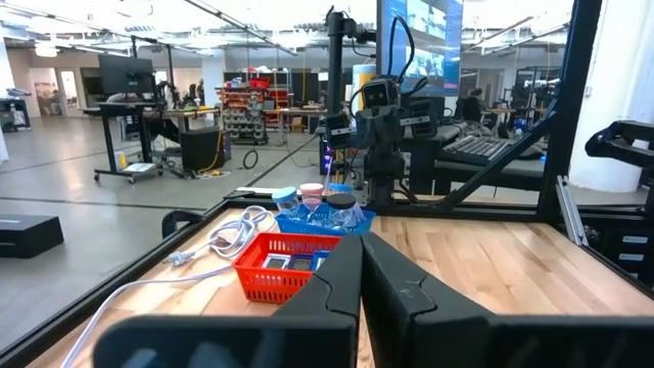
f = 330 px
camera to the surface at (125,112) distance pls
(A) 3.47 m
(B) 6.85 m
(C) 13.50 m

(A) 3.47 m

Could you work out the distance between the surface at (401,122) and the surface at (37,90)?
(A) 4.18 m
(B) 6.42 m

(B) 6.42 m

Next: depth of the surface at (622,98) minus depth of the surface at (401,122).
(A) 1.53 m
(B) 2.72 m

(B) 2.72 m

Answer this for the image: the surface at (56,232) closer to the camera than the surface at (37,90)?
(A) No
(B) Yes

(B) Yes

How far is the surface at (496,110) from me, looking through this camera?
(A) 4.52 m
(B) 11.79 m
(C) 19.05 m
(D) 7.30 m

(A) 4.52 m

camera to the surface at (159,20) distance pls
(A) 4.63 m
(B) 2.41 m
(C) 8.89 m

(A) 4.63 m

